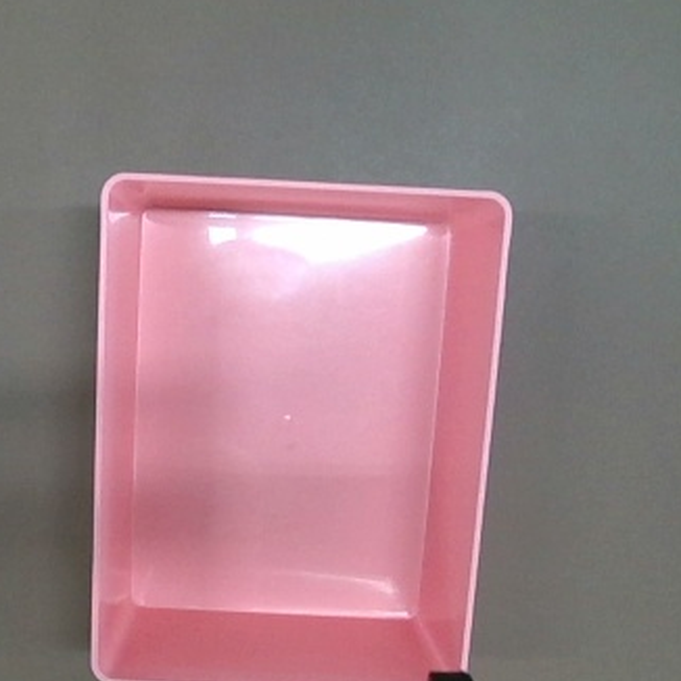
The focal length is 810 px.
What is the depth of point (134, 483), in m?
0.601
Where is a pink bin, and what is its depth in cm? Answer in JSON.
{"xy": [301, 333], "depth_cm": 58.1}
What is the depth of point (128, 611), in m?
0.597
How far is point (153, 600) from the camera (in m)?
0.615
